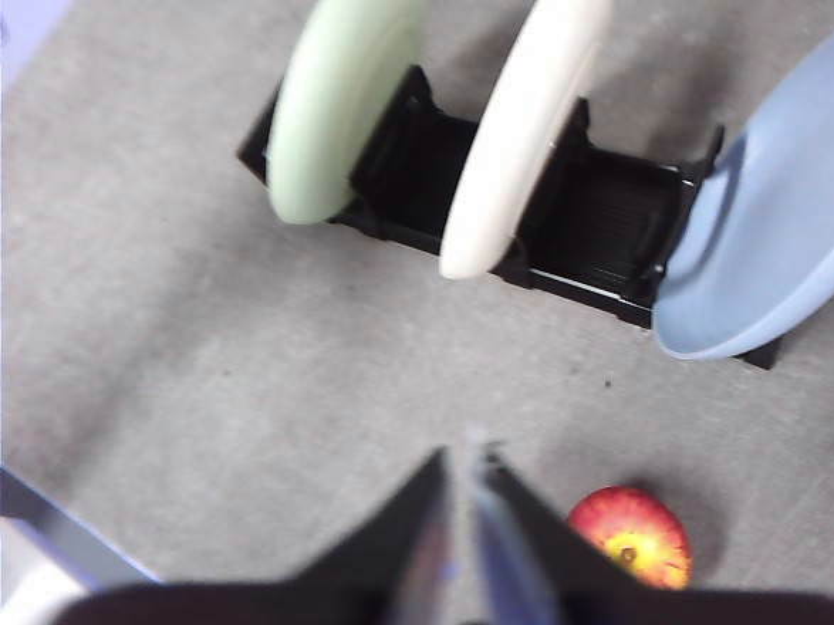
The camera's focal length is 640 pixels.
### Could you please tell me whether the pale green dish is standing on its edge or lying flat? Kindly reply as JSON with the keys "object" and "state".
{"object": "pale green dish", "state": "standing on its edge"}

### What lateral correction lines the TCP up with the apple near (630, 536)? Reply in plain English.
It's 8.5 centimeters right.

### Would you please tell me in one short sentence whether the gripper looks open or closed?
The gripper looks nearly closed, with only a narrow gap between its fingertips.

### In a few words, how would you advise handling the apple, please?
Grip gently around its sides to avoid bruising.

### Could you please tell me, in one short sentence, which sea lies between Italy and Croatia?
The Adriatic Sea lies between Italy and Croatia.

